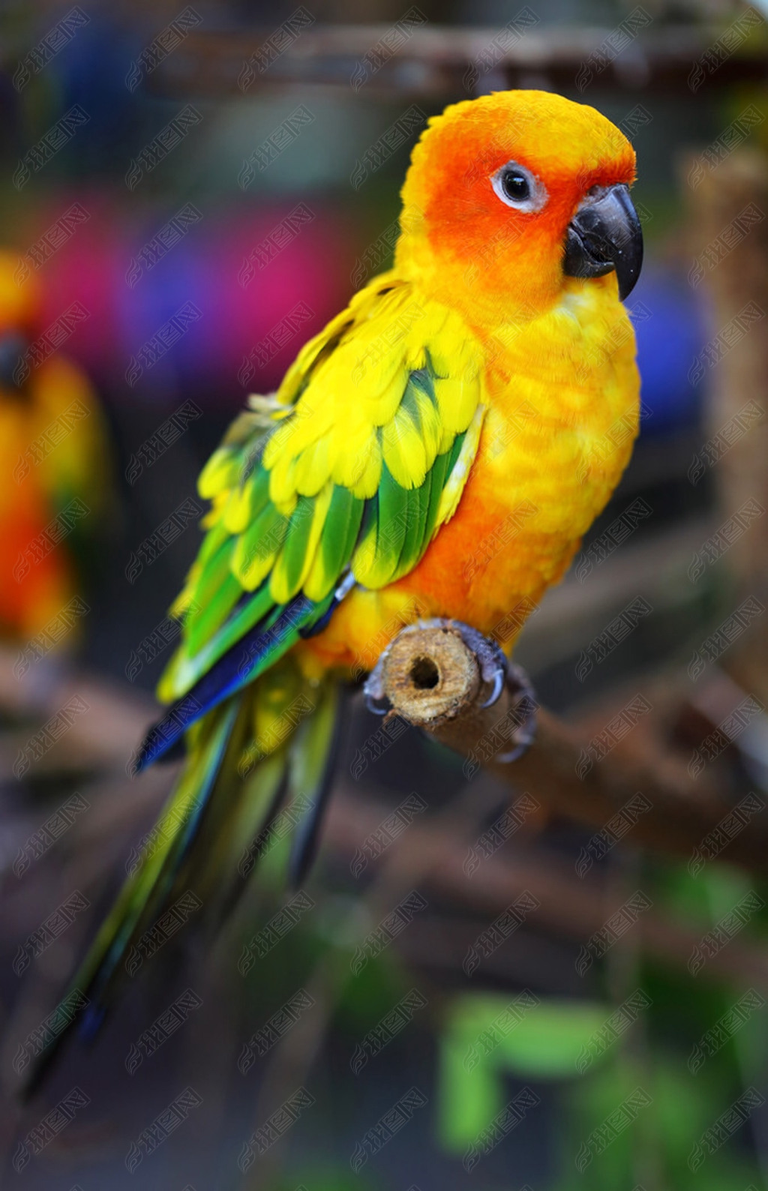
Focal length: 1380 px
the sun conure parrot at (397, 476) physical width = 0.081m.
